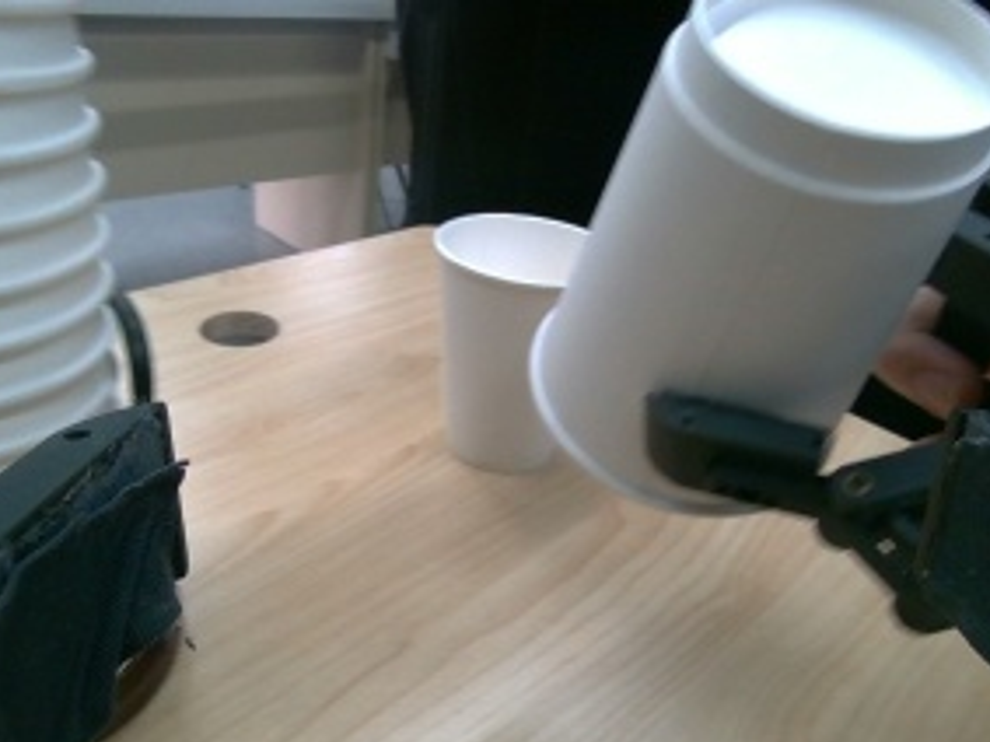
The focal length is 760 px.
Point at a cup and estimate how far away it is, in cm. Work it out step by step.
Position in the image: (505, 253)
Edges: (508, 215), (508, 470)
Size in pixels = 470 − 215 = 255 px
Physical size ≈ 12.9 cm
Distance from the camera = focal length × physical size ÷ size in pixels = 760 × 12.9 ÷ 255 = 38.4 cm
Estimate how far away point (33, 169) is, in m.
0.166
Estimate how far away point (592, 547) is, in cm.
34.8
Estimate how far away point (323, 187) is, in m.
2.124
